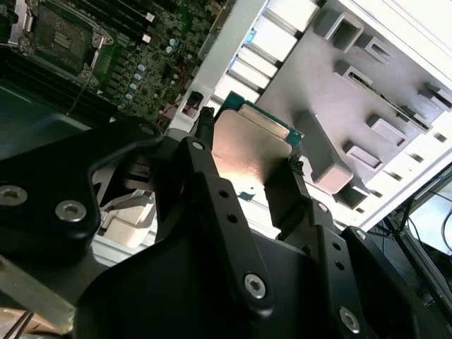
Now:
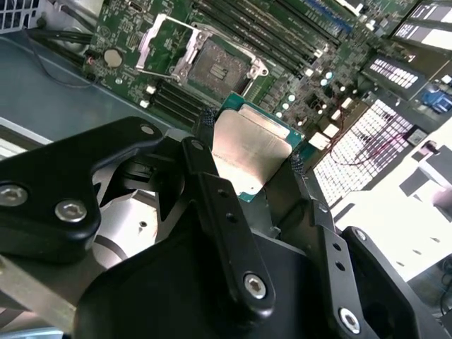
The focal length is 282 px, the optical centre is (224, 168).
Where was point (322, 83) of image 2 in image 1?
[168, 51]
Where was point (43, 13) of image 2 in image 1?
out of view
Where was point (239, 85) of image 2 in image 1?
[87, 55]
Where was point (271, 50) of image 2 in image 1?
[110, 16]
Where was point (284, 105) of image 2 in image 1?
[135, 76]
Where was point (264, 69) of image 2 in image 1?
[109, 38]
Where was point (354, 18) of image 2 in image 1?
out of view
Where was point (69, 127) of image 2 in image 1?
out of view
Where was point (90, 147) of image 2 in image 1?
on the gripper
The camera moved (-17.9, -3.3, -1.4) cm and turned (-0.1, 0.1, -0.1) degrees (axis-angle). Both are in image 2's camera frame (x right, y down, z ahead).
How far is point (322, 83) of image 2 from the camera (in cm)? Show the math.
Match in image 1: (168, 51)
Lens distortion: small
Without the rotation = (168, 51) rotated by (0.1, -0.1, 0.1) degrees = (168, 50)
Disparity in x = 168 − 322 = -154 px
Pixels from centre = 168 − 224 = -56 px
Depth = (focal length × move right − pixels from centre × move ahead) ÷ disparity = (282 × (-17.9) − (-56) × (-1.4)) ÷ (-154) = (-5047.8 − 78.4) ÷ (-154) = -5126.2 ÷ (-154) = 33.3 cm
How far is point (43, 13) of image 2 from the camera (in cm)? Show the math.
Match in image 1: out of view, so can't triangulate
Estimated depth ≈ 31.9 cm
